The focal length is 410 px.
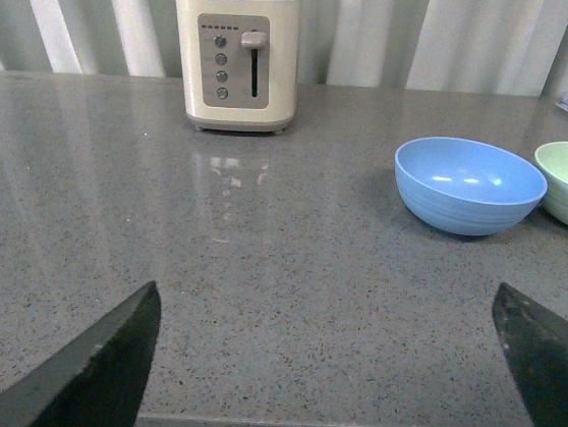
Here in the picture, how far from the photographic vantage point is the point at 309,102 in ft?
2.325

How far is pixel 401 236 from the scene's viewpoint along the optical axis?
37.4 cm

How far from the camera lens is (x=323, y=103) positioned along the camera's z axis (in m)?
0.706

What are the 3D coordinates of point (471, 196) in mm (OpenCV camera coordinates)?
(193, -18, 415)

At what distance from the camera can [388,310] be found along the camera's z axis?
0.297m

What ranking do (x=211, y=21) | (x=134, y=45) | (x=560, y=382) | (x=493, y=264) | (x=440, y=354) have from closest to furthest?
(x=560, y=382), (x=440, y=354), (x=493, y=264), (x=211, y=21), (x=134, y=45)

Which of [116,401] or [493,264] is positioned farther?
[493,264]

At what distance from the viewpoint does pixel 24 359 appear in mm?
250

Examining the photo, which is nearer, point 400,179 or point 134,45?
point 400,179

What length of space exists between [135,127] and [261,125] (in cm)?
18.4

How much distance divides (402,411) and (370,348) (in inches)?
1.77

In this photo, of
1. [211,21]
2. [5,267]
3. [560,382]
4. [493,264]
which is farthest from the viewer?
[211,21]

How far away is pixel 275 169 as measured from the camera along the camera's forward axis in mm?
480

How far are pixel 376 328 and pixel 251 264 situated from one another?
0.111 metres

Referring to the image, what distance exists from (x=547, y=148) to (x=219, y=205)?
34.9cm

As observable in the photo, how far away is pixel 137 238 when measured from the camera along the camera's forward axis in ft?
1.169

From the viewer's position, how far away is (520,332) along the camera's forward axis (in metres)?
0.090

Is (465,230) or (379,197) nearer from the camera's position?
(465,230)

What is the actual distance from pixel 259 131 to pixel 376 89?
328mm

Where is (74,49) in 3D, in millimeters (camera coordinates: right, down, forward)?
(-396, -310, 762)

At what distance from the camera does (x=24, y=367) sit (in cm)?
24.6

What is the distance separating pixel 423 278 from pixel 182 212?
0.228 metres

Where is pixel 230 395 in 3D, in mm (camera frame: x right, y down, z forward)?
(-31, 106, 235)
